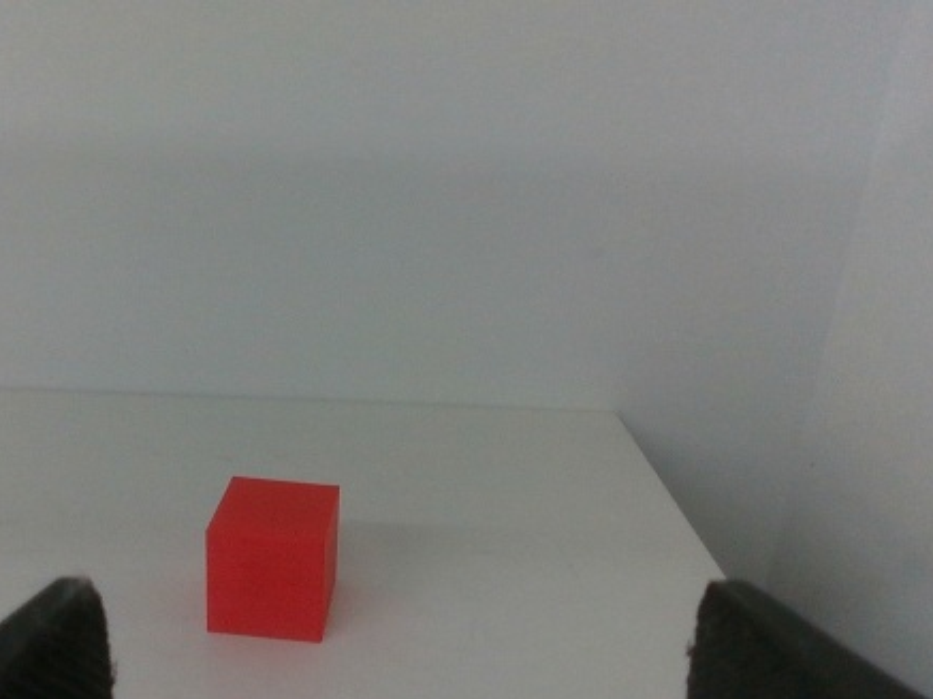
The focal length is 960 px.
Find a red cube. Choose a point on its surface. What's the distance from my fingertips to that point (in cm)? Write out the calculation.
Where the fingertips would meet: pixel (408, 640), depth ≈ 11.9 cm
Red cube: pixel (274, 558), depth ≈ 40.5 cm
Forward = object depth − fingertip depth = 40.5 − 11.9 = 28.6 cm
Right of the fingertips ≈ -4.0 cm
Down from the fingertips ≈ 4.2 cm
Straight-line distance = √(forward² + right² + down²) = √(28.6² + (-4.0)² + 4.2²) = 29.2 cm
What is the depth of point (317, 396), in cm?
66.6
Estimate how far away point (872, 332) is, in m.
0.610
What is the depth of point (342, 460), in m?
0.573
